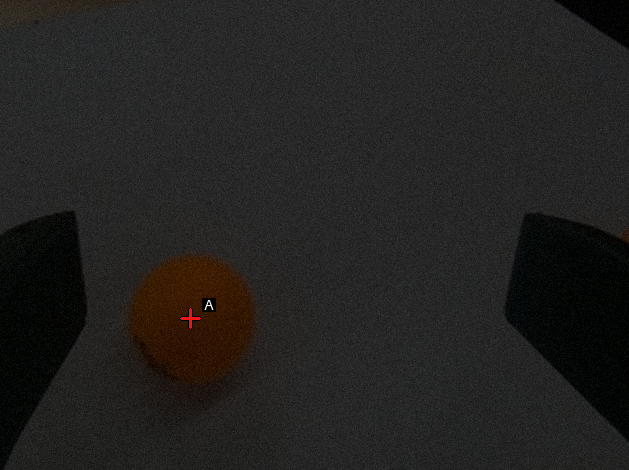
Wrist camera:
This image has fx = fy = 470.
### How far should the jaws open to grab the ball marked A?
37 mm

